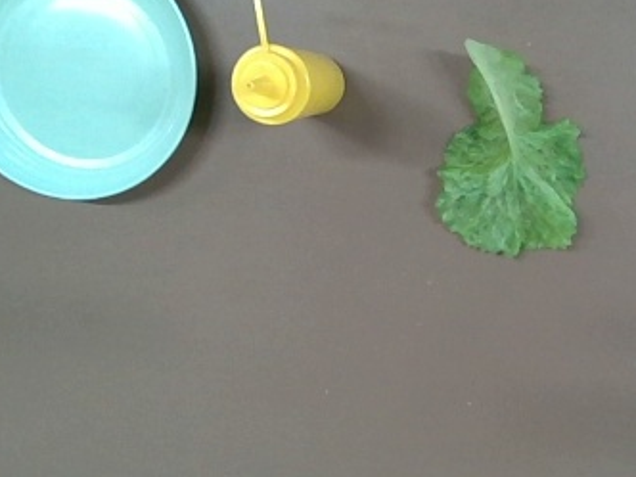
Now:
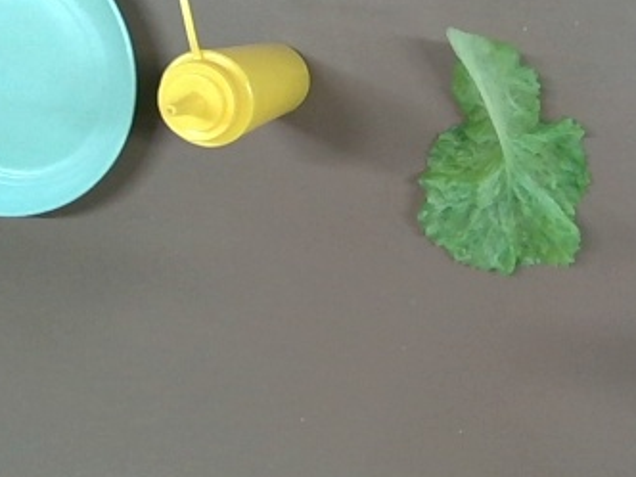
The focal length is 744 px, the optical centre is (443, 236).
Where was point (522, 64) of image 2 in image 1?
[526, 72]
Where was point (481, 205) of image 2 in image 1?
[491, 194]
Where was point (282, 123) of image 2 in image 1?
[319, 122]
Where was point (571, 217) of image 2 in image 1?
[569, 205]
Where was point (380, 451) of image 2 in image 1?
[396, 421]
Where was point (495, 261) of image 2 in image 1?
[502, 244]
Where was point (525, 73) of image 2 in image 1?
[530, 80]
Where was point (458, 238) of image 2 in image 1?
[470, 224]
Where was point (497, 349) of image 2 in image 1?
[502, 326]
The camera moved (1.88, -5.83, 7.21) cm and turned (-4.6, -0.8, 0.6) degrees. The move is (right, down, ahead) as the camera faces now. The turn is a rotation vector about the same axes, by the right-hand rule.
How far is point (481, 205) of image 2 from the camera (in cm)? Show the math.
In image 1: (491, 194)
Lens distortion: small
Corrected for the turn = (491, 194) rotated by (4.6, 0.8, -0.6) degrees = (501, 133)
Disparity in y = 133 − 205 = -72 px
Pixels from centre = 133 − 236 = -103 px
Depth = (focal length × move down − pixels from centre × move ahead) / disparity = (744 × (-5.83) − (-103) × 7.21) / (-72) = (-4337.52 − (-742.63)) / (-72) = -3594.89 / (-72) = 49.9 cm
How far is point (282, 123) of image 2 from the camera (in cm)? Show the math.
In image 1: (319, 122)
Lens distortion: small
Corrected for the turn = (319, 122) rotated by (4.6, 0.8, -0.6) degrees = (326, 62)
Disparity in y = 62 − 123 = -61 px
Pixels from centre = 62 − 236 = -174 px
Depth = (focal length × move down − pixels from centre × move ahead) / disparity = (744 × (-5.83) − (-174) × 7.21) / (-61) = (-4337.52 − (-1254.54)) / (-61) = -3082.98 / (-61) = 50.5 cm
